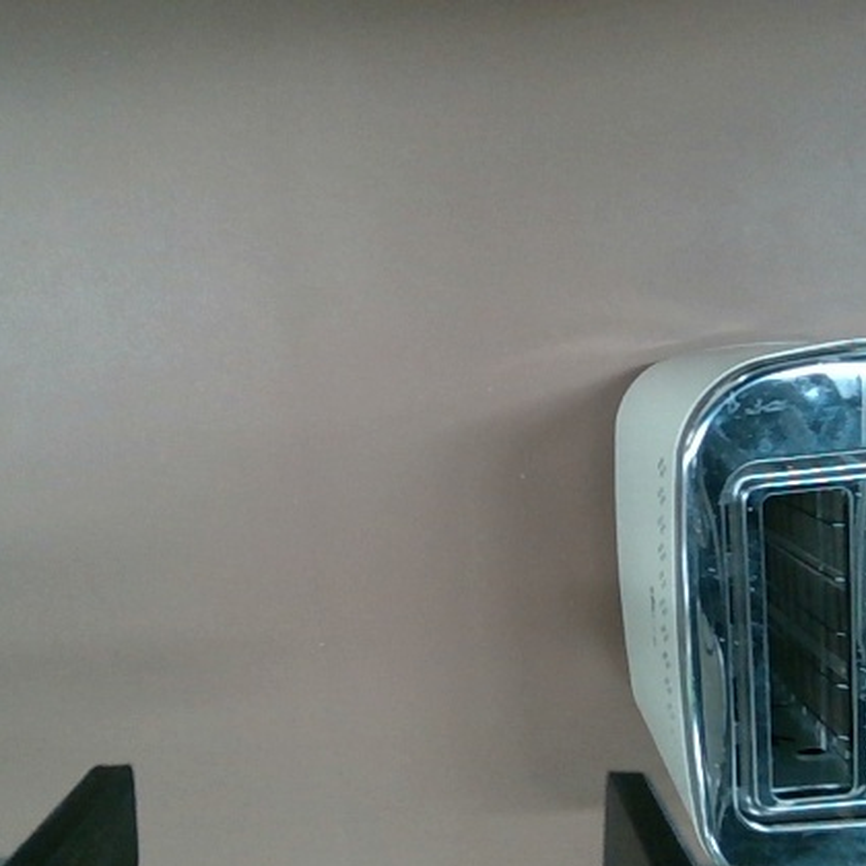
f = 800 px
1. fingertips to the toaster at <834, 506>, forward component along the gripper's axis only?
Roughly 17.8 centimetres
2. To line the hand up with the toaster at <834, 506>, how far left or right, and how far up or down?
18.5 centimetres to the right, 3.6 centimetres up
